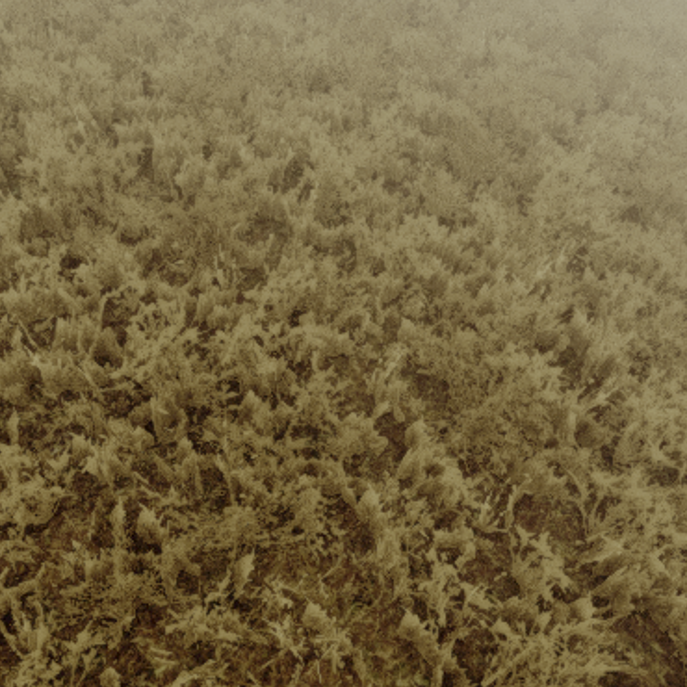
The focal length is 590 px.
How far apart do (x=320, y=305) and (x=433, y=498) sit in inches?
65.7

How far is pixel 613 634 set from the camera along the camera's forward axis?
3.62 m

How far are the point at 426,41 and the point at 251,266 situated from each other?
382cm

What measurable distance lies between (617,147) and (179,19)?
5.64m

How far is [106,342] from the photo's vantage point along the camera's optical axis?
407 cm

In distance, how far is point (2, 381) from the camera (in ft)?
12.7

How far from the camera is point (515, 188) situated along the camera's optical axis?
6.07 meters

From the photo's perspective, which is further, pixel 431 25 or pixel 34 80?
pixel 431 25

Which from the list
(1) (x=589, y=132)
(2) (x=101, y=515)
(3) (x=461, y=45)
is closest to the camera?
(2) (x=101, y=515)

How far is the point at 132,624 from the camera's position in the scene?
3320mm

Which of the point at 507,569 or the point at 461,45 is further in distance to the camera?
the point at 461,45

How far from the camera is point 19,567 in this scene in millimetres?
3385

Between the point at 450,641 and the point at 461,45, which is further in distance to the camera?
the point at 461,45

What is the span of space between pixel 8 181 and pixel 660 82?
24.8 feet

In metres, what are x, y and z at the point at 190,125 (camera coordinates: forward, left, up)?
(5.77, 1.56, 2.23)

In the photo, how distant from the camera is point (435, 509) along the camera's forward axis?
13.1ft

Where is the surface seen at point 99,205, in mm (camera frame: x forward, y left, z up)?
(4841, 2073, 1185)

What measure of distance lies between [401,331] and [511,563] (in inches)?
69.2

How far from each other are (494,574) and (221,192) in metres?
3.47

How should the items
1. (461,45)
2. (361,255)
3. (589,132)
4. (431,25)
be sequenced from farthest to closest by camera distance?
1. (431,25)
2. (461,45)
3. (589,132)
4. (361,255)

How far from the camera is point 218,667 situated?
328cm

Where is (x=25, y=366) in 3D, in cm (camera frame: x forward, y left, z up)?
(392, 215, -14)

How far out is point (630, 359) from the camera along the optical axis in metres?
4.77
